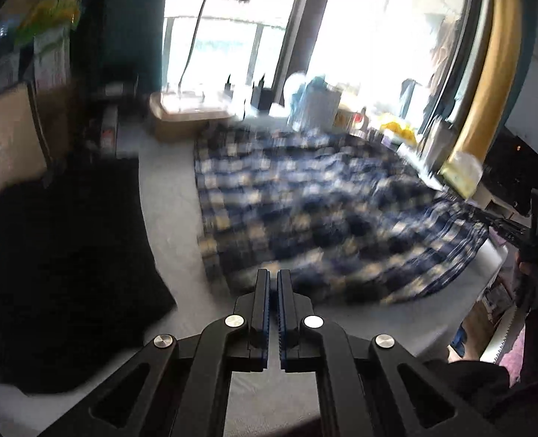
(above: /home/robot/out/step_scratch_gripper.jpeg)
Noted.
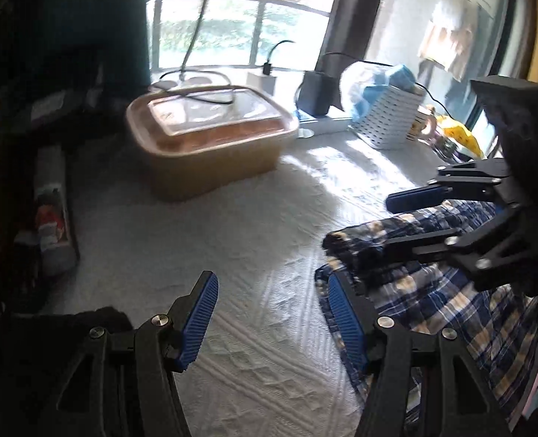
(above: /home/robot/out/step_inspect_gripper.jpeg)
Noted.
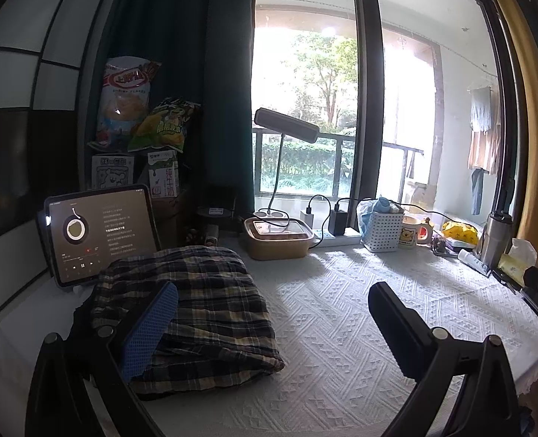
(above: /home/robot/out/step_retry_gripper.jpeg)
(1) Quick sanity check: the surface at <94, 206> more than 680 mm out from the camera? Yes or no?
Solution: No
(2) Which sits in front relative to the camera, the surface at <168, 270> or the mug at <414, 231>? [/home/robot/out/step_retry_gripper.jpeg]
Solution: The surface at <168, 270>
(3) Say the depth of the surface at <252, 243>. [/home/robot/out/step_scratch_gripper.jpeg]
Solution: Approximately 228 mm
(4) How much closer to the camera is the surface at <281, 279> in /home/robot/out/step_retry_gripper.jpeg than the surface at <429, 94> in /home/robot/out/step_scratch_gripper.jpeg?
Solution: 802 mm
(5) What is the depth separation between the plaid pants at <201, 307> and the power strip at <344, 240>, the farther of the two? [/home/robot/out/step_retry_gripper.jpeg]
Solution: Approximately 345 mm
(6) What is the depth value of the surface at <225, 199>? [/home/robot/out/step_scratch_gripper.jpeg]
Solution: Approximately 277 mm
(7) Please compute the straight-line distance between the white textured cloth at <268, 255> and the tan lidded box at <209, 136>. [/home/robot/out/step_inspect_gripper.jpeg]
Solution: Approximately 106 mm
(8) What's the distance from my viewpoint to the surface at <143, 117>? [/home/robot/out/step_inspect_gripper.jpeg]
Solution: Approximately 161 mm
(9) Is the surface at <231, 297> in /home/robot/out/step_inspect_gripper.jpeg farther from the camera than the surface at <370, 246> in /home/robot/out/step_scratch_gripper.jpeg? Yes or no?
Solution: No
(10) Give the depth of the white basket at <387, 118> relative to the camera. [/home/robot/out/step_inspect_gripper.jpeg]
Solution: Approximately 298 mm
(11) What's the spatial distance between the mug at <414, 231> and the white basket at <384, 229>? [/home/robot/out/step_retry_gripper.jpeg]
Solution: Approximately 118 mm
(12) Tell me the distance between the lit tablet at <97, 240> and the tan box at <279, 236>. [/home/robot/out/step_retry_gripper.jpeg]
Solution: Approximately 397 mm
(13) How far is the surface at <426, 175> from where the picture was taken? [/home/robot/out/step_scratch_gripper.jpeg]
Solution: Approximately 498 mm
